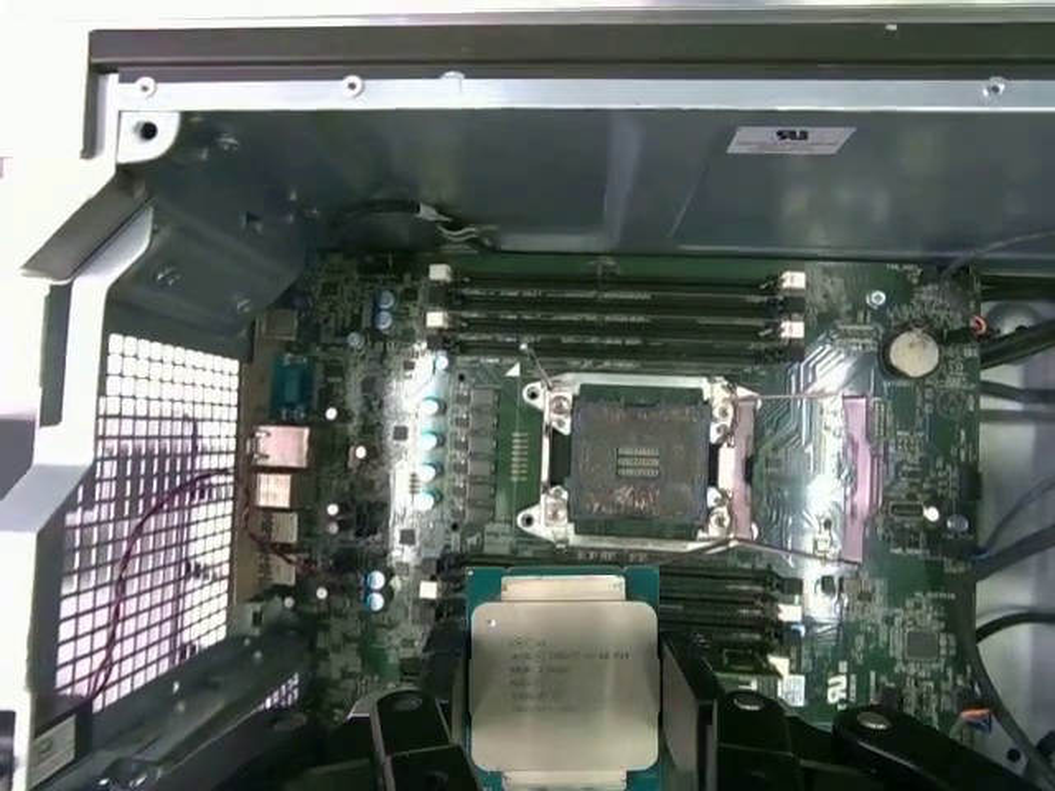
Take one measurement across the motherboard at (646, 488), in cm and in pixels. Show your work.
Real size ≈ 30.4 cm
Edge pixels: (255, 482), (978, 494)
Apparent size = sqrt((978 - 255)^2 + (494 - 482)^2) = 723 px
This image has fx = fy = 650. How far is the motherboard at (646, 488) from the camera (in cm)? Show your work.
Depth = focal length * real size / apparent size = 650 * 30.4 / 723 = 27.3 cm
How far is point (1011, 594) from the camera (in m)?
0.282
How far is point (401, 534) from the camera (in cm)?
29.1
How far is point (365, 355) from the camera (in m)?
0.299
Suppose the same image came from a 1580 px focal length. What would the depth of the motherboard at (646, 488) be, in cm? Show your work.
Depth = focal length * real size / apparent size = 1580 * 30.4 / 723 = 66.4 cm
